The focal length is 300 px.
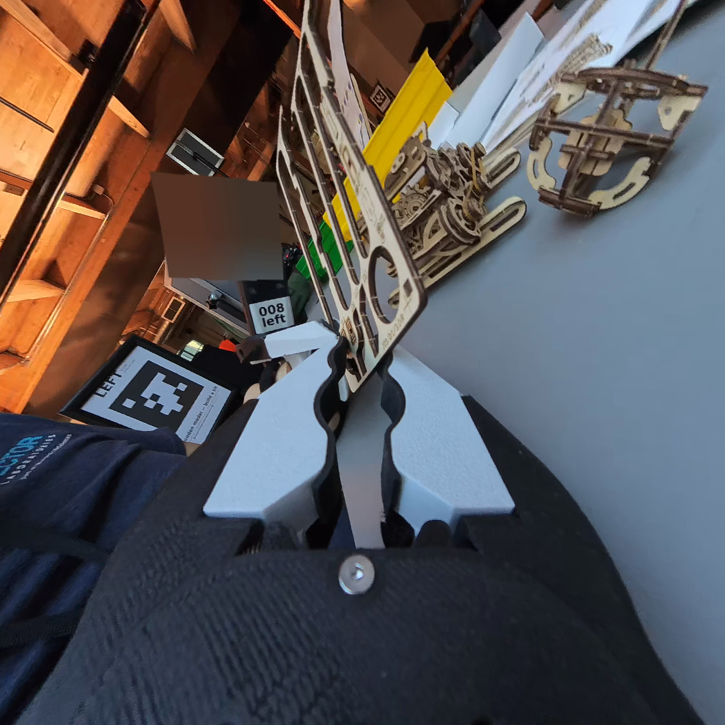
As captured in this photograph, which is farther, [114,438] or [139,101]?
[139,101]

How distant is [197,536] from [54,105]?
4939 millimetres

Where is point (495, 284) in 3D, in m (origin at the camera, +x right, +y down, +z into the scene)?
(0.085, -0.050, 0.193)

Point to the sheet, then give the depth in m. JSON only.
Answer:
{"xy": [394, 331], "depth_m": 0.104}

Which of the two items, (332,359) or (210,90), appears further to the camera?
(210,90)

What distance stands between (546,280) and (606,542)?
122mm

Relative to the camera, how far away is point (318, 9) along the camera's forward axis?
0.124 m

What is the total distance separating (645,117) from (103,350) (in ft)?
20.649

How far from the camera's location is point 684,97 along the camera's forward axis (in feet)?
0.387

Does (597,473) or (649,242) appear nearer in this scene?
(597,473)

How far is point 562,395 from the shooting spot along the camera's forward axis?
12.0 centimetres

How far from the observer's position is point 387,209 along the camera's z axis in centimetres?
9.3

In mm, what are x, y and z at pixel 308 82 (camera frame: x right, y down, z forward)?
(-23, -120, 131)

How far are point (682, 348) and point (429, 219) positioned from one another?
15.5cm

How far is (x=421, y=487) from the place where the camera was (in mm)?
68

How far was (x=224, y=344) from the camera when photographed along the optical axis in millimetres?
4960

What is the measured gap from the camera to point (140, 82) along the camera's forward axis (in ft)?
12.570

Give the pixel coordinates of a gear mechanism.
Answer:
[443,204]

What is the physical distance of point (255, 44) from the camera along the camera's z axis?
164.20 inches
